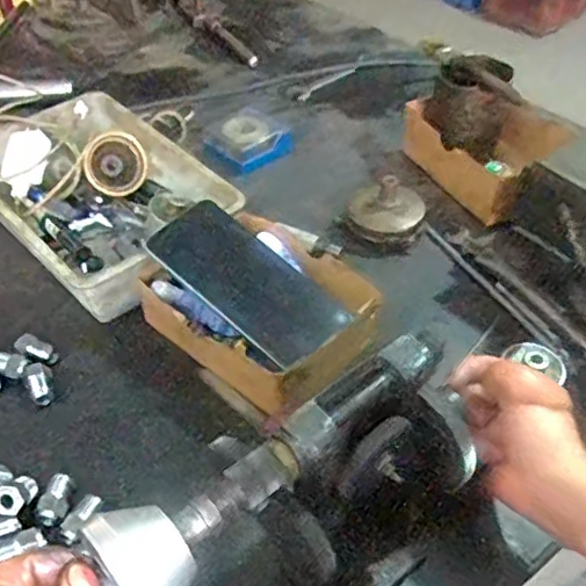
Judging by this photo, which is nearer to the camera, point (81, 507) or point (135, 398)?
point (81, 507)

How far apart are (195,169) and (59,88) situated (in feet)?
0.950

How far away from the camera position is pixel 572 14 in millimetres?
2496

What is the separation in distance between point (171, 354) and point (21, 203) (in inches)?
9.14

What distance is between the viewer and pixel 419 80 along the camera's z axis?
859mm

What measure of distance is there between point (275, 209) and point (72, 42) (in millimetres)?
455

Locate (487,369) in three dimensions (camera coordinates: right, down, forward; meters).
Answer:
(0.126, 0.050, 0.445)

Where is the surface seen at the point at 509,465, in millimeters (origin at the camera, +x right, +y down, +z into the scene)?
(134, 107, 422)

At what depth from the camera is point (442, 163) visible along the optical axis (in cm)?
72.2

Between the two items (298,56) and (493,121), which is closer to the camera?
(493,121)

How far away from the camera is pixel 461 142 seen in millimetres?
730

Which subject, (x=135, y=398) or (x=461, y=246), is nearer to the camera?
(x=135, y=398)

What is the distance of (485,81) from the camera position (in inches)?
27.16

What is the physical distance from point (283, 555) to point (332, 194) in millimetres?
423

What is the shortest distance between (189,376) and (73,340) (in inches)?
4.18

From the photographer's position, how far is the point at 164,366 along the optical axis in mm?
542

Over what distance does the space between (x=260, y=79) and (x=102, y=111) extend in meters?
0.248

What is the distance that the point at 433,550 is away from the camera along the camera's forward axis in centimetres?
44.5

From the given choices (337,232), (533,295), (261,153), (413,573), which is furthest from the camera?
(261,153)

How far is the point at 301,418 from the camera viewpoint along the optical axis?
313 millimetres

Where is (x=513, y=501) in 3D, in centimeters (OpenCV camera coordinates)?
(13.7, 13.0, 42.3)

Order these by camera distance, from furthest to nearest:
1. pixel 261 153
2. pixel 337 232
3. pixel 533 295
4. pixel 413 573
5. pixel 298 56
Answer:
pixel 298 56, pixel 261 153, pixel 337 232, pixel 533 295, pixel 413 573

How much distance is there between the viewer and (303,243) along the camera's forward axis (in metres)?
0.650
